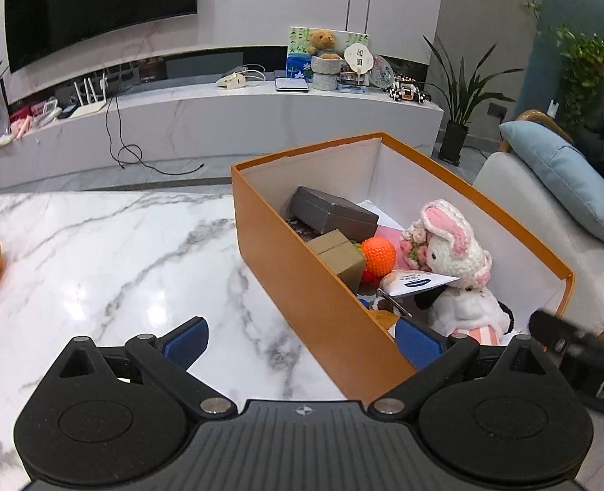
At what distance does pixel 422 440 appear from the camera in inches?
1.85

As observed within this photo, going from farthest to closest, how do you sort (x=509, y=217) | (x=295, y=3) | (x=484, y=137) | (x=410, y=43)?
(x=484, y=137)
(x=410, y=43)
(x=295, y=3)
(x=509, y=217)

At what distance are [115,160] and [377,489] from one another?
161.6 centimetres

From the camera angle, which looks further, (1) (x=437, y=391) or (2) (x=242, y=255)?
(2) (x=242, y=255)

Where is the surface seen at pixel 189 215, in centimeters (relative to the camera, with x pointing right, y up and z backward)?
(-16.1, 4.4, -40.1)

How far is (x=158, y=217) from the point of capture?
39.5 cm

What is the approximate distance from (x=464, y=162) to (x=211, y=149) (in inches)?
56.09

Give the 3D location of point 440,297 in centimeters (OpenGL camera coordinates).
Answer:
(13.3, -4.9, -25.9)

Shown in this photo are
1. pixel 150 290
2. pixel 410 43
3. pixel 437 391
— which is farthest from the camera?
pixel 410 43

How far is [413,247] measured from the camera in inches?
11.84

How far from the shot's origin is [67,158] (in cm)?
115.8

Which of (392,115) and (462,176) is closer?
(392,115)

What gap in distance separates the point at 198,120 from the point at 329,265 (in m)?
1.222

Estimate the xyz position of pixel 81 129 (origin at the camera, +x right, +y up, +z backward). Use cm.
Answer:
(-109.4, 57.9, -108.0)

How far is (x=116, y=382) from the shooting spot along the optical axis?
60 millimetres

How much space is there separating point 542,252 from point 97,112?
1612mm

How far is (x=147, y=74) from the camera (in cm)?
120.1

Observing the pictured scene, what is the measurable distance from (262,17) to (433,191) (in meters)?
1.322

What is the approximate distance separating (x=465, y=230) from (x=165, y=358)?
0.810 feet

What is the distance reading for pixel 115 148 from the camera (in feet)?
3.939

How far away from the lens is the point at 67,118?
3.424 ft

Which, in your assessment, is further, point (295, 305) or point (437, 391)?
point (295, 305)

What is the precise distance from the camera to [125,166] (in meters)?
1.275
